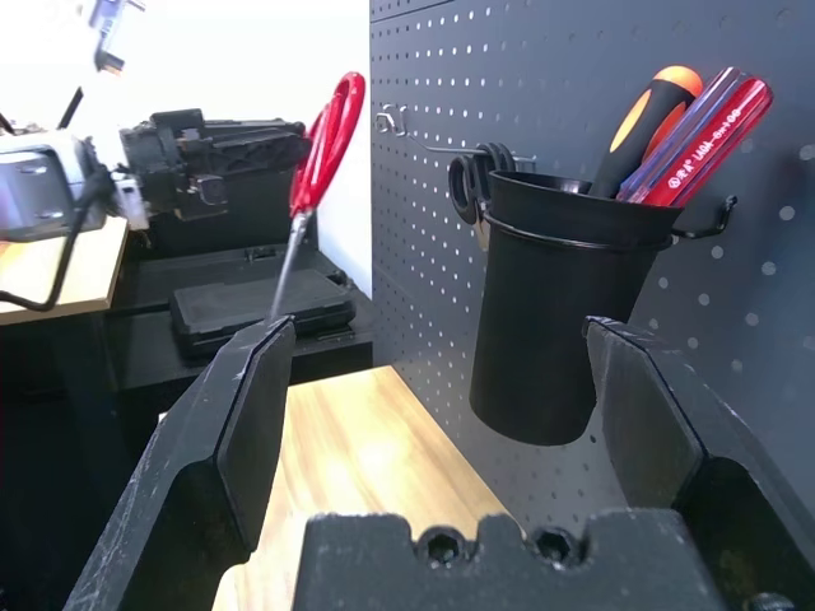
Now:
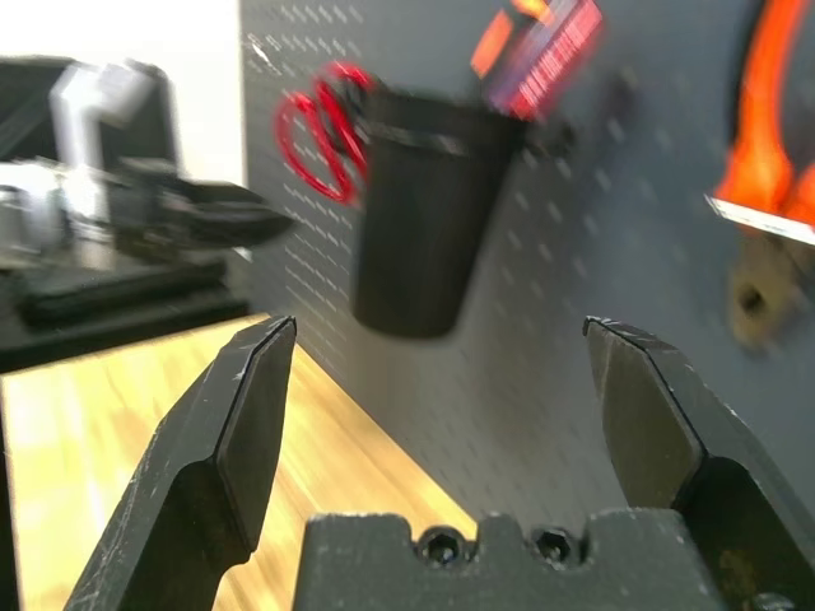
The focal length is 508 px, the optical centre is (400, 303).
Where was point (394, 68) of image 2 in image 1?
[524, 137]
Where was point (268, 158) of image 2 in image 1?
[397, 217]
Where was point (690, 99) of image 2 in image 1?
out of view
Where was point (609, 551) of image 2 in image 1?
on the gripper
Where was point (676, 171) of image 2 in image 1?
out of view
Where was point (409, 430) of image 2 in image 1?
[529, 510]
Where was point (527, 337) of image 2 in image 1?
hidden
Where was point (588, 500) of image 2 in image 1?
out of view
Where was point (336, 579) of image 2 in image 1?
on the gripper
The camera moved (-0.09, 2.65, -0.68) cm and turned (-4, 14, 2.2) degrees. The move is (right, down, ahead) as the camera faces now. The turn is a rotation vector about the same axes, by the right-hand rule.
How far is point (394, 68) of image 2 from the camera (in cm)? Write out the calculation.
Match in image 1: (524, 137)
Lens distortion: small
With the camera's turn undone = (524, 137) rotated by (4, -14, -2.2) degrees = (392, 100)
Parallax in y = 100 - 68 = 32 px
Pixels from centre = 100 - 303 = -203 px
Depth = (focal length * move down - pixels from centre * move ahead) / parallax = (508 * 2.65 - (-203) * (-0.68)) / 32 = (1346.2 - 138.04) / 32 = 1208.16 / 32 = 37.8 cm
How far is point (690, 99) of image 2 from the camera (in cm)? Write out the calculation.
Match in image 1: out of view, so can't triangulate
Depth by eye: about 21.9 cm
